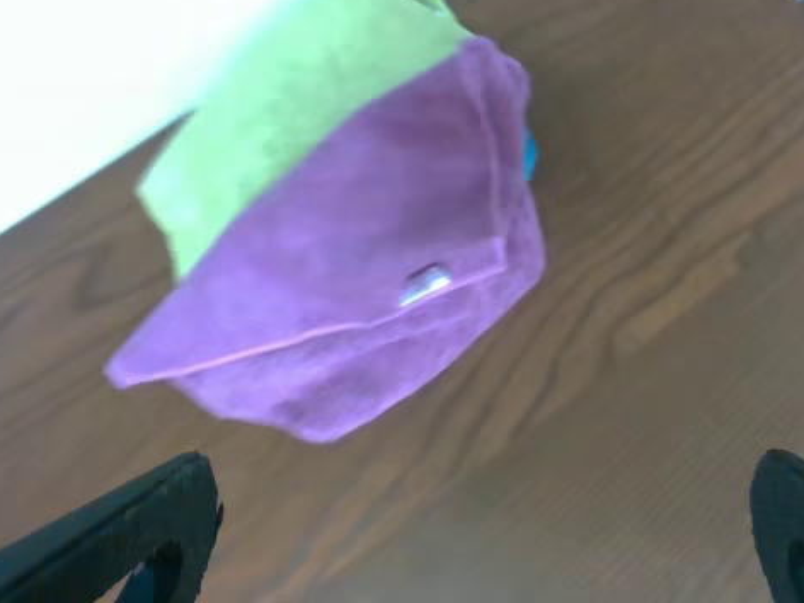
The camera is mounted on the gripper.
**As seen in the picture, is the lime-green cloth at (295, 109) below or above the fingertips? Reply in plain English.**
The lime-green cloth at (295, 109) appears above the fingertips in the picture.

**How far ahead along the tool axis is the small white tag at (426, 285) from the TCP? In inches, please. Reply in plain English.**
In the pointing direction, the distance still to close between the jaws and the small white tag at (426, 285) is 8.3 inches.

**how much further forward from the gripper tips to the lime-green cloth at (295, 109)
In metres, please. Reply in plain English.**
The lime-green cloth at (295, 109) lies ahead of the gripper tips, along the gripper axis, by 0.294 metres.

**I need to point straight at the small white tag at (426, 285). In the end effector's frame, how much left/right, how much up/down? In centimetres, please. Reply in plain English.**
The in-plane displacement from the gripper axis to the small white tag at (426, 285) amounts to 2.9 centimetres to the left and 5.3 centimetres down.

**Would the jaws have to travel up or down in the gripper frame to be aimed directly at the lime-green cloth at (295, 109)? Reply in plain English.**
To aim directly at the lime-green cloth at (295, 109), the end effector must shift, in its own frame, up.

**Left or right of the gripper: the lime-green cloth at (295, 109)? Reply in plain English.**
For alignment with the lime-green cloth at (295, 109), the direction of travel is left.

